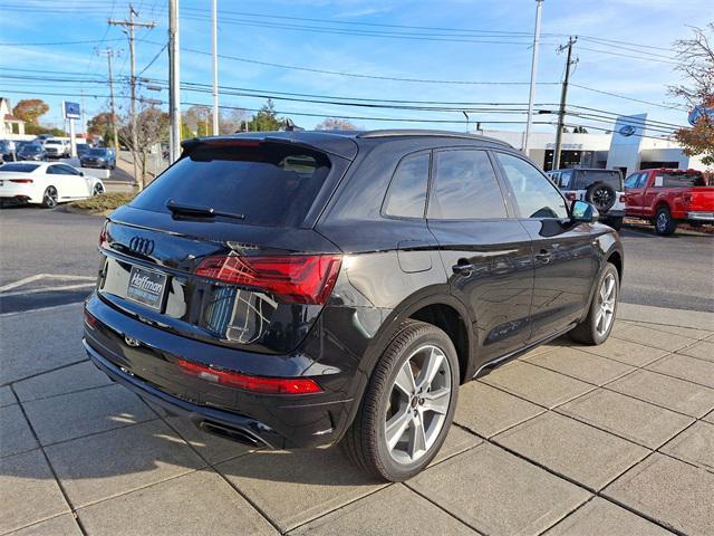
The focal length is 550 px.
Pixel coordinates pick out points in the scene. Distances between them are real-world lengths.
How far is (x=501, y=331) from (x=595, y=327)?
198 centimetres

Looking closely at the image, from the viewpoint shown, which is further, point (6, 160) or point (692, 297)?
point (6, 160)

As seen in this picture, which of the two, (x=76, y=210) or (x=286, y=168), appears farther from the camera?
(x=76, y=210)

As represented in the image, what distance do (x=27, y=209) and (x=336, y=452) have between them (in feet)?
61.0

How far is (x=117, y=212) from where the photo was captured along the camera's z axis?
316 centimetres

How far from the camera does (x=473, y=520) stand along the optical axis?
254cm

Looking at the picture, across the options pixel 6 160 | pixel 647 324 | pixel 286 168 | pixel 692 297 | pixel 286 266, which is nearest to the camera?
pixel 286 266

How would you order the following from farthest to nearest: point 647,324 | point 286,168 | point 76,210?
point 76,210, point 647,324, point 286,168

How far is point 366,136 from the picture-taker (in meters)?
2.95

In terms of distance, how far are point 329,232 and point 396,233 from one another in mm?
423

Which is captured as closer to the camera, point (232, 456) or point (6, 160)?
point (232, 456)

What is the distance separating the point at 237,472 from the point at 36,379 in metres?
2.10

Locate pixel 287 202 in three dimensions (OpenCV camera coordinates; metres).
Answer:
(-0.33, -0.30, 2.55)

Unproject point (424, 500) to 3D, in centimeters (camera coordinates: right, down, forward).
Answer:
(33, 115, 269)

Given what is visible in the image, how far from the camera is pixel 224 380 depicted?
2359 millimetres

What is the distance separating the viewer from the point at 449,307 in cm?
304

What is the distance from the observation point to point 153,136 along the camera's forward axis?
3700 cm

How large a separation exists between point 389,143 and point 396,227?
524mm

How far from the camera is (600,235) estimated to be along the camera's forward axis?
484 centimetres

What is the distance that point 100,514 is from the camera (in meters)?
2.52

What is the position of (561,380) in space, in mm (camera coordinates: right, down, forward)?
(1602, 877, 4270)

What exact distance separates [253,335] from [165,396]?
2.05ft

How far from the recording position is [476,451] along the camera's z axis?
315 centimetres
